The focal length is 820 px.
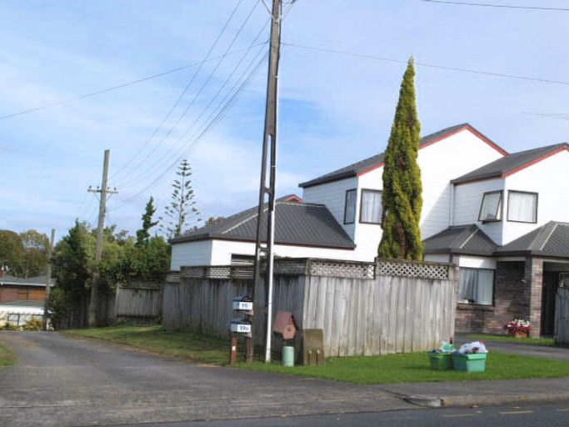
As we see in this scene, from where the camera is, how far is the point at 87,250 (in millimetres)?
41778

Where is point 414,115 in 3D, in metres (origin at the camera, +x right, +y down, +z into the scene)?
(3.87, -2.92, 24.34)

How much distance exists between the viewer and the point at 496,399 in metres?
12.6

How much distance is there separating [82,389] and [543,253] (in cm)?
2171

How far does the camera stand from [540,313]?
30.9 m

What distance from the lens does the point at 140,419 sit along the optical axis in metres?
10.8

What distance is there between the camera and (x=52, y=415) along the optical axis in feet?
35.2

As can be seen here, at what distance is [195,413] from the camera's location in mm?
11265

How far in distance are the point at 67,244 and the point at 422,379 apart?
32.6m

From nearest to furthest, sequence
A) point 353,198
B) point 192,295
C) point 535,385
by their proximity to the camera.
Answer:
point 535,385 → point 192,295 → point 353,198

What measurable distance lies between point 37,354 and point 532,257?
1858cm

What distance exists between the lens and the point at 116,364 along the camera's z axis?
18257 mm

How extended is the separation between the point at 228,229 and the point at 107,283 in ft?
30.1

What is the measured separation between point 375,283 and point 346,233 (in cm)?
1560

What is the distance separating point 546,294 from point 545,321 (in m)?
1.09

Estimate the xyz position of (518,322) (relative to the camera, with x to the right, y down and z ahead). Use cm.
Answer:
(883, 410, 3084)

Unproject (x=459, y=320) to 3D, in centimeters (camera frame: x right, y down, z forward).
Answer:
(689, 422, 3220)

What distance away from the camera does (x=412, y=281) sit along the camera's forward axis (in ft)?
68.6

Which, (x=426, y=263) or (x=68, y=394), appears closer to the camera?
(x=68, y=394)

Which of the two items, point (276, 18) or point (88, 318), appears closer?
point (276, 18)

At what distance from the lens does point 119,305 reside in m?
37.0

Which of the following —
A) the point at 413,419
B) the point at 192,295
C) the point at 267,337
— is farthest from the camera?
the point at 192,295
